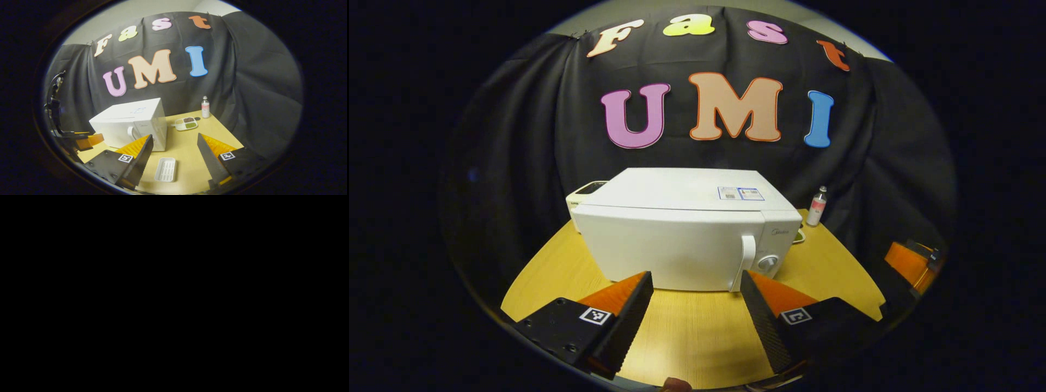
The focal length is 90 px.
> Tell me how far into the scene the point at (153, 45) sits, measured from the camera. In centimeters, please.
Around 59.1 centimeters
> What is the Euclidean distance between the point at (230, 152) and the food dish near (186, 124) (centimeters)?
Around 56.6 centimeters
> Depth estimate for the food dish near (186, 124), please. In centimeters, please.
Around 61.0 centimeters
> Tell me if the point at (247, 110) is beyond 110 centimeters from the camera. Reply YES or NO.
NO
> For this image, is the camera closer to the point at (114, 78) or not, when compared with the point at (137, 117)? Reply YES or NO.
NO
